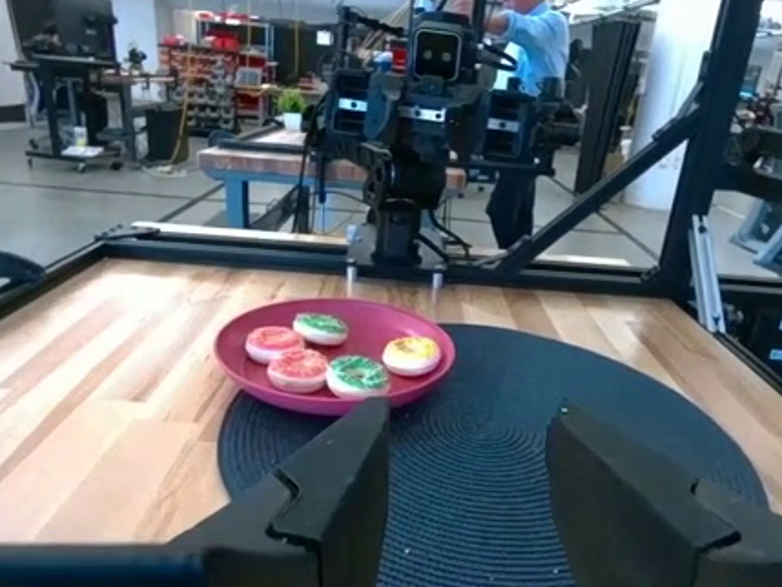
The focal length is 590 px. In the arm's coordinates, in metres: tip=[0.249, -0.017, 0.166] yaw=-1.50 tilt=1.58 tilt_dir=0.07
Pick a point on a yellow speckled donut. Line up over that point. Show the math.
Yellow speckled donut: pixel (411, 358)
Spot straight below the gripper: below the image
Error right in the image ≈ -0.013 m
Error up in the image ≈ 0.367 m
Image right, in the arm's axes = (cos(yaw), sin(yaw)) = (cos(-1.50), sin(-1.50)) = (0.071, -0.997)
Image up, in the arm's axes = (-sin(yaw), cos(yaw)) = (0.997, 0.071)
Move = error right · image right + error up · image up = -0.013 · (0.071, -0.997) + 0.367 · (0.997, 0.071) = (0.365, 0.039) m
New position = tip + move = (0.249, -0.017) + (0.365, 0.039) = (0.614, 0.022) m
Distance to move = √(0.365² + 0.039²) = 0.367 m
Lined up already (within 0.02 m)? 0.367 ≥ 0.02, so no
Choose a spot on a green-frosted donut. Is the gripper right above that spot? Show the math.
Green-frosted donut: pixel (361, 374)
Spot straight below the gripper: below the image
Error right in the image ≈ -0.051 m
Error up in the image ≈ 0.332 m
Image right, in the arm's axes = (cos(yaw), sin(yaw)) = (cos(-1.50), sin(-1.50)) = (0.071, -0.997)
Image up, in the arm's axes = (-sin(yaw), cos(yaw)) = (0.997, 0.071)
Move = error right · image right + error up · image up = -0.051 · (0.071, -0.997) + 0.332 · (0.997, 0.071) = (0.327, 0.074) m
New position = tip + move = (0.249, -0.017) + (0.327, 0.074) = (0.576, 0.057) m
Distance to move = √(0.327² + 0.074²) = 0.335 m
Lined up (within 0.02 m)? 0.335 ≥ 0.02, so no
